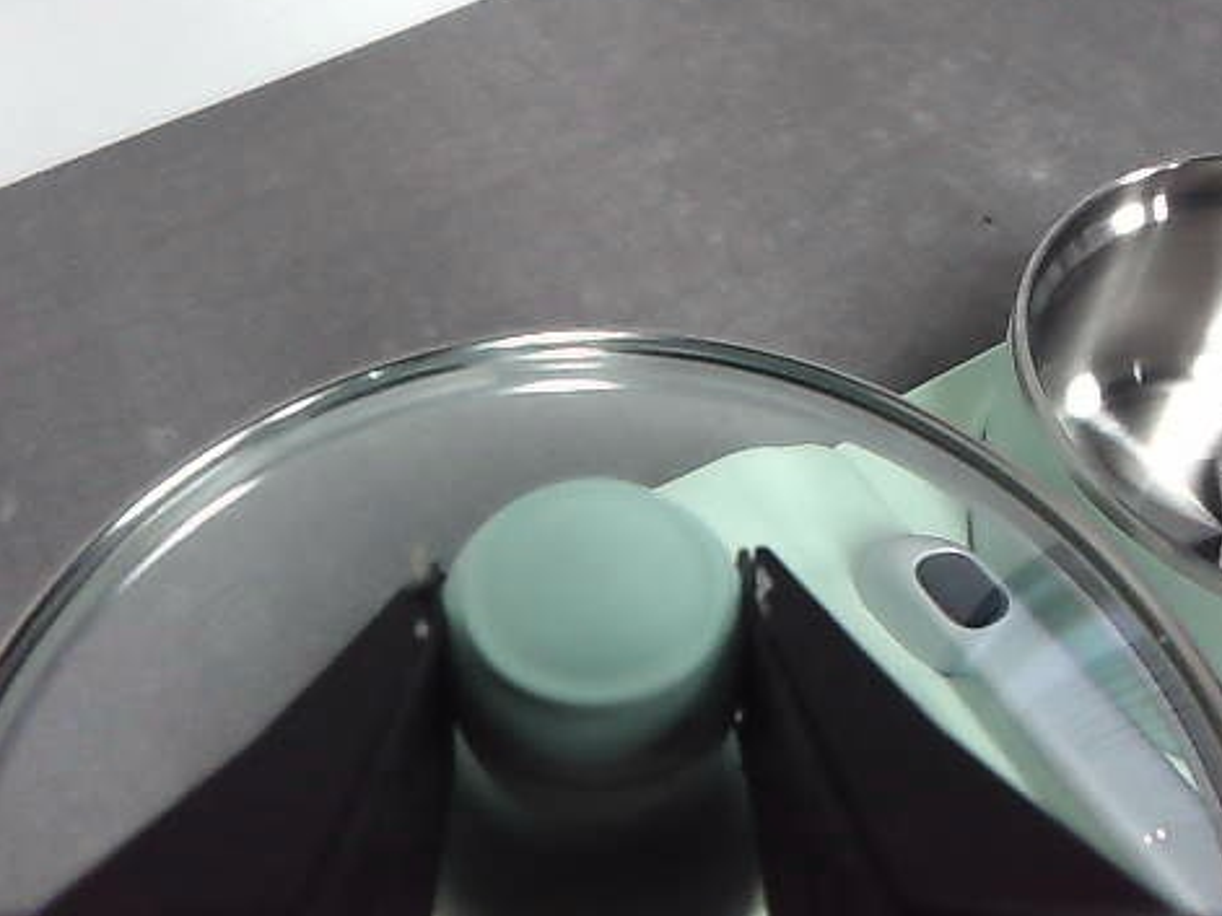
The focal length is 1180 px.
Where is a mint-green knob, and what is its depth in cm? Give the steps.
Location: (590, 600)
Edge pixels: (591, 481), (591, 787)
Apparent size = 787 - 481 = 306 px
True size ~ 3.0 cm
Depth = focal length * true size / apparent size = 1180 * 3.0 / 306 = 11.6 cm
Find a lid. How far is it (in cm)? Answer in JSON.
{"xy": [216, 598], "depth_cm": 16.5}
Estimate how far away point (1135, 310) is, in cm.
36.4
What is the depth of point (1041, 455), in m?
0.312
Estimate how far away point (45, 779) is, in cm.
14.7
